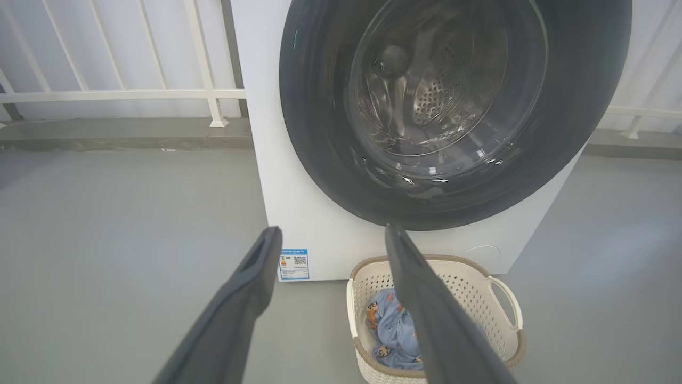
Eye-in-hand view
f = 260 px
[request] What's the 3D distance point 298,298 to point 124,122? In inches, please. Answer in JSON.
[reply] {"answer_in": 50.8}
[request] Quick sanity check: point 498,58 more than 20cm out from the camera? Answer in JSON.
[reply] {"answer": true}
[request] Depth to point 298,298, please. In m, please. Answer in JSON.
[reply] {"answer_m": 0.615}
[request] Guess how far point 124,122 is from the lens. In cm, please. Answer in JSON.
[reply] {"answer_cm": 127.4}
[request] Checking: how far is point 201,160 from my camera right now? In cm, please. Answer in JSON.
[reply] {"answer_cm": 115.2}
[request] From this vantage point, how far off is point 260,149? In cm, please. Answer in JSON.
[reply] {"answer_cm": 43.1}
